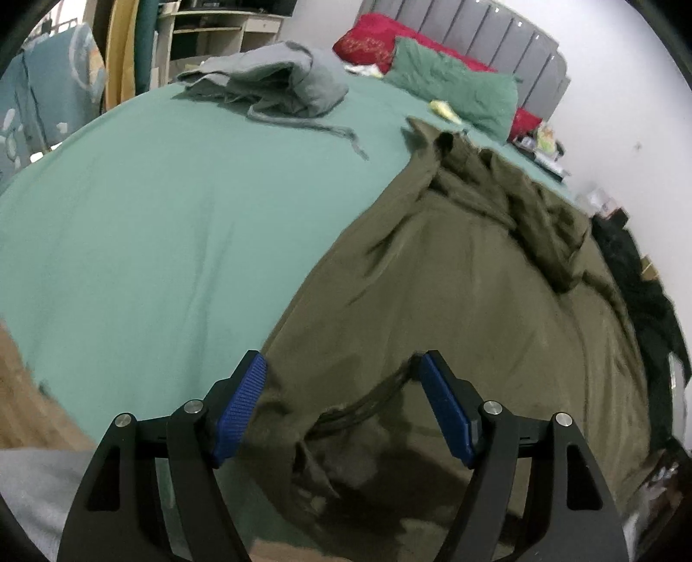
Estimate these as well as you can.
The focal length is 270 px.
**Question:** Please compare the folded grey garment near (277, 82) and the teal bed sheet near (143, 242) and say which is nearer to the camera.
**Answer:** the teal bed sheet

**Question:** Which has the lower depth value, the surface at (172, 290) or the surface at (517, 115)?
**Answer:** the surface at (172, 290)

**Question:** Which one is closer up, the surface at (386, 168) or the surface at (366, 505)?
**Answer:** the surface at (366, 505)

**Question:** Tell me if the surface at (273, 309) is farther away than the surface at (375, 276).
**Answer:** no

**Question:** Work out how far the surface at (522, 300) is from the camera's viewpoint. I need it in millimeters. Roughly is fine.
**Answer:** 219 mm

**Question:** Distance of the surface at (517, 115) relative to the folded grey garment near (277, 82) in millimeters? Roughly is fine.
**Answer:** 1231 mm

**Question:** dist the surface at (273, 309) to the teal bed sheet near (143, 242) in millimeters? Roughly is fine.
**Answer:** 113 mm

